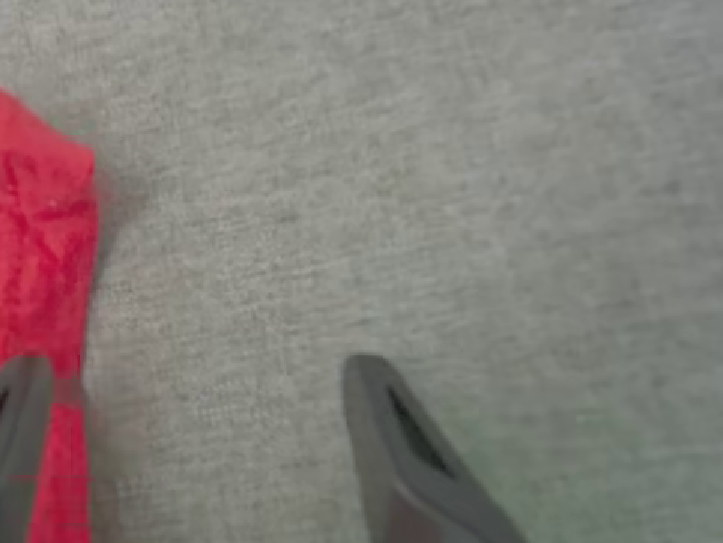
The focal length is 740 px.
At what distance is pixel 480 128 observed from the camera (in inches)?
4.98

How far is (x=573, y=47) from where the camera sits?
130 millimetres

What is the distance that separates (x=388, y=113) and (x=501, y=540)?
0.243ft

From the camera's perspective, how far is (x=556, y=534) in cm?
11.0

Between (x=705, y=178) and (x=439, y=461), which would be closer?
(x=439, y=461)

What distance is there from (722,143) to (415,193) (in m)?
0.045

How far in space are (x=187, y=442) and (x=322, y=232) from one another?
40 millimetres

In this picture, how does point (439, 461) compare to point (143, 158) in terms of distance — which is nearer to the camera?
point (439, 461)

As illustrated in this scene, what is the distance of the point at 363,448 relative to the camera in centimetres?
9.4

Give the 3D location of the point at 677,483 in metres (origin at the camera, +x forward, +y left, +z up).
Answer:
(0.112, -0.043, -0.030)

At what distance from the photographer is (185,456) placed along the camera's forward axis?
11.2cm

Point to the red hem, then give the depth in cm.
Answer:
(48, 254), 11.5 cm

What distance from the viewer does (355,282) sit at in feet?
0.393

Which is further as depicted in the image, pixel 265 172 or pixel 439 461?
pixel 265 172

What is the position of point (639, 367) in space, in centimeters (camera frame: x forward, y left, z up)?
(11.6, -3.9, -1.4)

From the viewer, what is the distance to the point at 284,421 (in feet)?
0.373

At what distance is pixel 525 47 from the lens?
131 mm

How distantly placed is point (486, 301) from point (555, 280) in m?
0.010
